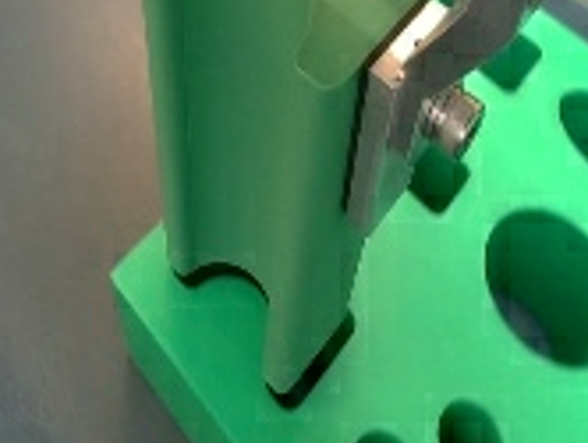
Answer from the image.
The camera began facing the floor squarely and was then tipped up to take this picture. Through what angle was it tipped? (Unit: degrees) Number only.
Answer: 36
